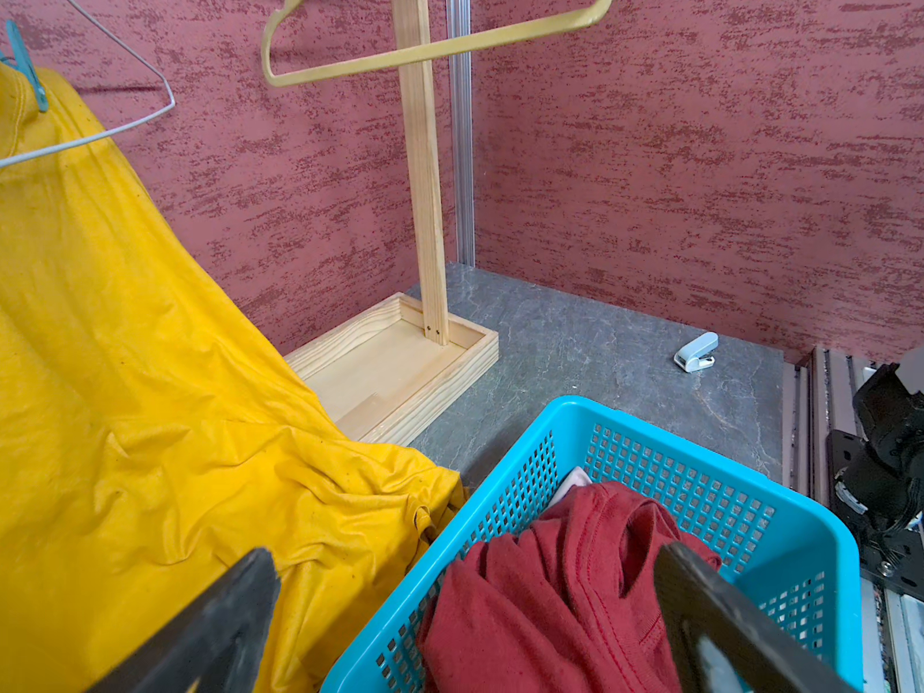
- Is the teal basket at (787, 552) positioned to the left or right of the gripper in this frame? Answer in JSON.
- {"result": "right"}
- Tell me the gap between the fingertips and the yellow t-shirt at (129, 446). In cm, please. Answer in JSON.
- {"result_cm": 36.8}
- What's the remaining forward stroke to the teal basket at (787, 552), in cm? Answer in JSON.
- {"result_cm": 16.3}
